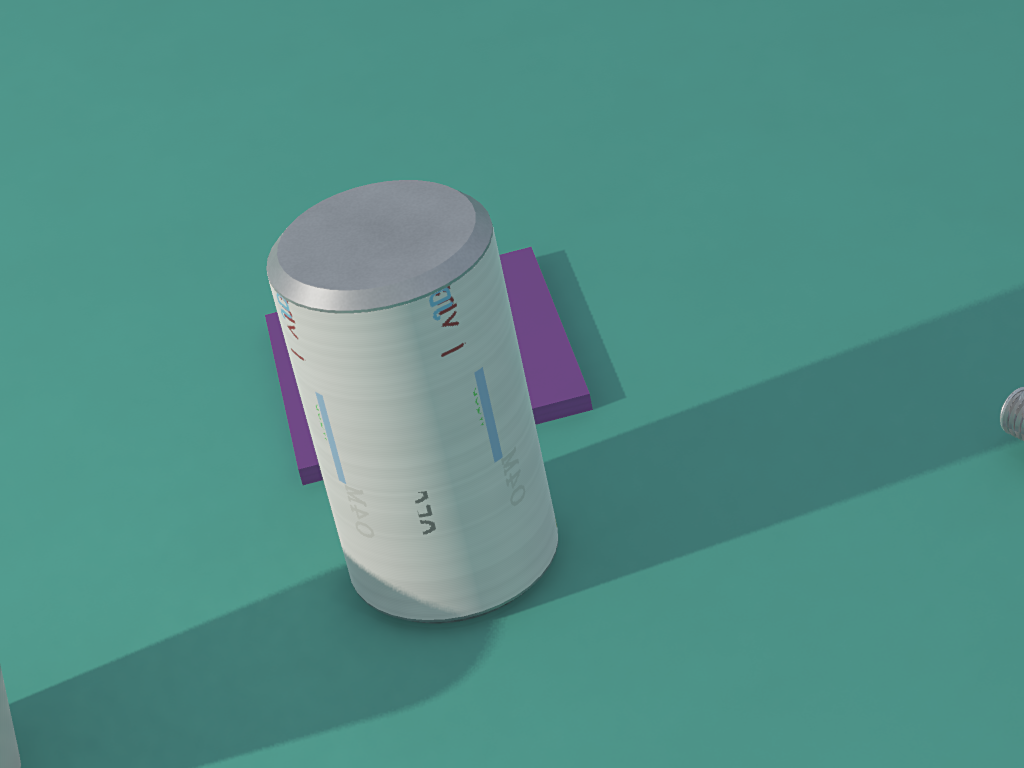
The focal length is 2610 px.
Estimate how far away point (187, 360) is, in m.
0.94
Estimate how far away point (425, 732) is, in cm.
75.3
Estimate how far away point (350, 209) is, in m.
0.76
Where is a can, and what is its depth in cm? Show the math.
Location: (416, 398)
Opposite edges: (364, 185), (471, 617)
Size in the image = sqrt((471 - 364)^2 + (617 - 185)^2) = 445 px
True size: about 13.3 cm
Depth = focal length * true size / size in the image = 2610 * 13.3 / 445 = 78.0 cm
